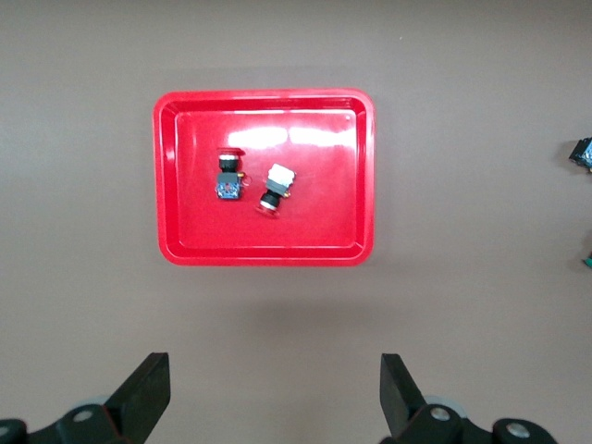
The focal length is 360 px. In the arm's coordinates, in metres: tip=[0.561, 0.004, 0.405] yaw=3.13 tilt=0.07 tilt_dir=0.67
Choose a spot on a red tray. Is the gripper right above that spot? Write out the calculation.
Red tray: at (313, 131)
Going straight down, the gripper lands at: (307, 230)
Error right in the picture ≈ 0.011 m
Error up in the picture ≈ 0.153 m
Picture right, in the arm's axes = (cos(yaw), sin(yaw)) = (cos(3.13), sin(3.13)) = (-1.000, 0.012)
Picture up, in the arm's axes = (-sin(yaw), cos(yaw)) = (-0.012, -1.000)
Move = error right × picture right + error up × picture up = 0.011 × (-1.000, 0.012) + 0.153 × (-0.012, -1.000) = (-0.013, -0.153) m
New position = tip + move = (0.561, 0.004) + (-0.013, -0.153) = (0.548, -0.149) m
Length of the move = √((-0.013)² + (-0.153)²) = 0.154 m
Lined up (within 0.02 m)? 0.154 ≥ 0.02, so no
